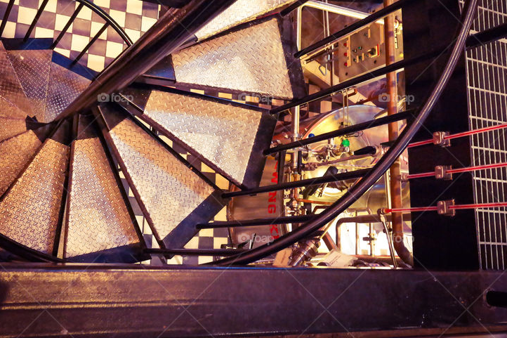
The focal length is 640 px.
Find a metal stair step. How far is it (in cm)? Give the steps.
Location: (241, 62)
Edges: (146, 75), (298, 60)
Apparent size = √((298 − 146)² + (75 − 60)²) = 153 px
True size ≈ 70.0 cm
Depth = focal length × true size / apparent size = 640 × 70.0 / 153 = 292.8 cm
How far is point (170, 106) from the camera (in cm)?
289.9
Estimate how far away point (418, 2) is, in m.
2.236
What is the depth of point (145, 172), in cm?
292.5
